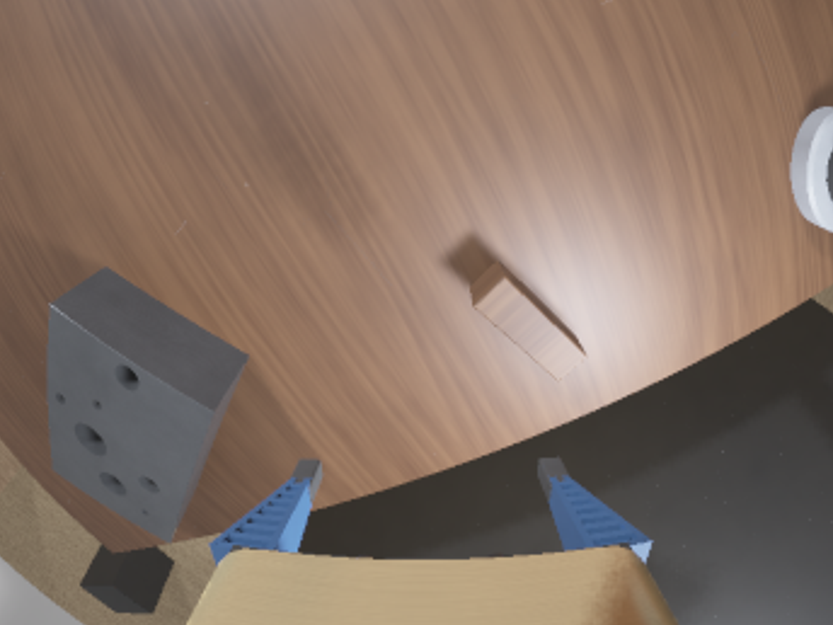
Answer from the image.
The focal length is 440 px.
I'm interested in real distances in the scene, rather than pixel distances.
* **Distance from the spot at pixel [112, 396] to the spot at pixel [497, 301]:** 244 mm
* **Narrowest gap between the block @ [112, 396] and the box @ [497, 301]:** 154 mm
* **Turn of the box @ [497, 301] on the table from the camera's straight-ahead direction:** 52°
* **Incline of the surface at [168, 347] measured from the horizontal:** 90°
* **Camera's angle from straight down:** 26°
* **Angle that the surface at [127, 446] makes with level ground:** 0°
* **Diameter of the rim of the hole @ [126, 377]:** 19 mm
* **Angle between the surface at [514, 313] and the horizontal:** 0°
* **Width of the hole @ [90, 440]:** 32 mm
